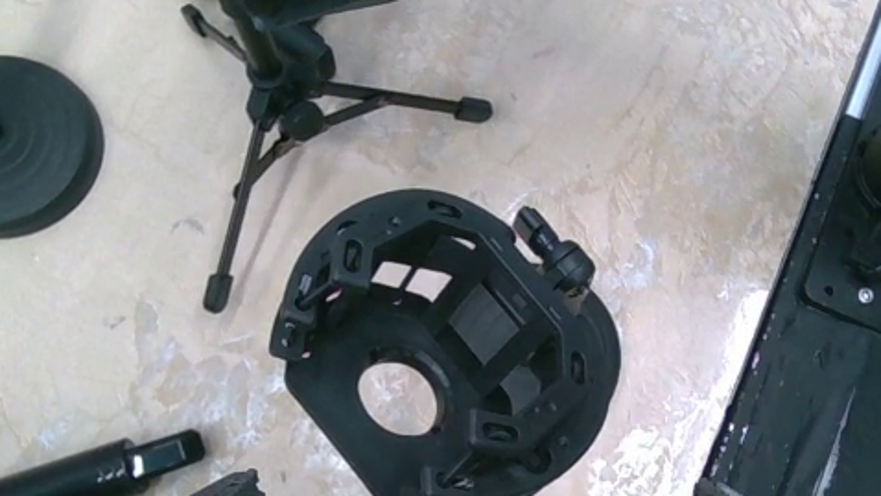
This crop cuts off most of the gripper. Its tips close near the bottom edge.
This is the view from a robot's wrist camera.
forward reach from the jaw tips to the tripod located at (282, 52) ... 11.5 in
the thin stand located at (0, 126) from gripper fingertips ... 17.7 in
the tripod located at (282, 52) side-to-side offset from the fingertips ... 4.3 in left
